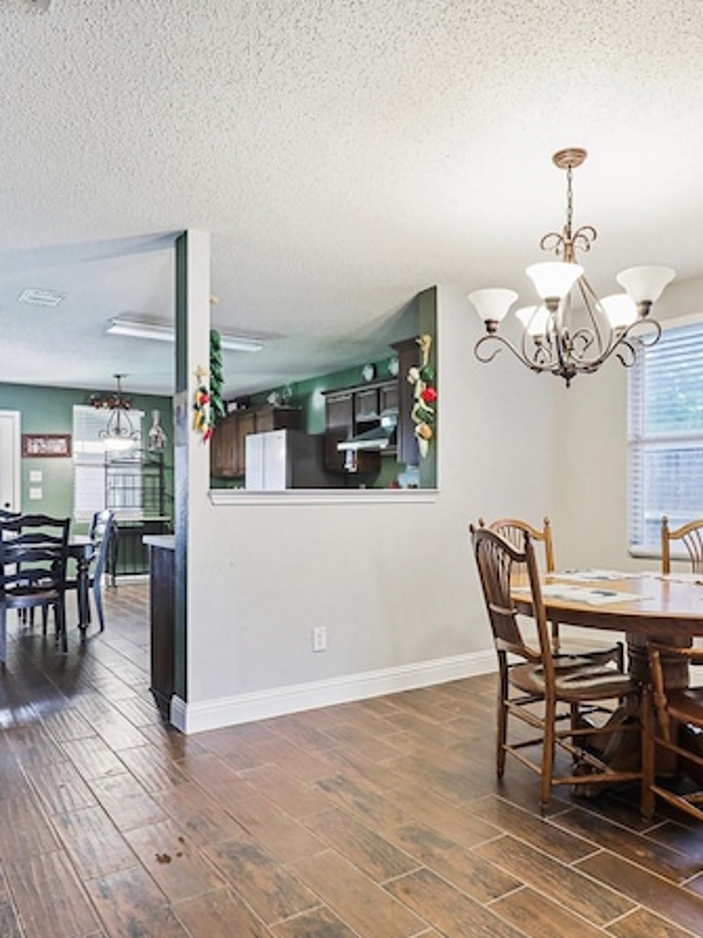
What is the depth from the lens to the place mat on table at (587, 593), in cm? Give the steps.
Edge pixels: (542, 589), (644, 598)
Actual size parallel to the image plane ~ 38.4 cm
Apparent size = sqrt((644 - 542)**2 + (598 - 589)**2) = 102 px
Focal length ~ 690 px
Depth = focal length * actual size / apparent size = 690 * 38.4 / 102 = 259.8 cm
